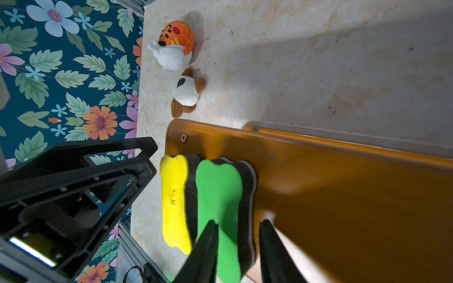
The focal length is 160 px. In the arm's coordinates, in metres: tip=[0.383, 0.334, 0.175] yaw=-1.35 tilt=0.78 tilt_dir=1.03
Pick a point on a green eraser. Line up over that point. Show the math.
Green eraser: pixel (218, 193)
Where the gripper would land: (234, 228)
Offset right in the picture ≈ -0.011 m
Offset up in the picture ≈ 0.018 m
Picture right, in the arm's axes = (cos(yaw), sin(yaw)) = (cos(-1.35), sin(-1.35)) = (0.219, -0.976)
Picture up, in the arm's axes = (-sin(yaw), cos(yaw)) = (0.976, 0.219)
Move = offset right × picture right + offset up × picture up = -0.011 × (0.219, -0.976) + 0.018 × (0.976, 0.219) = (0.015, 0.015) m
Target = tip + move = (0.383, 0.334) + (0.015, 0.015) = (0.398, 0.349) m
Distance to move = √(0.015² + 0.015²) = 0.021 m
Lined up before moving (within 0.02 m)? 0.021 ≥ 0.02, so no
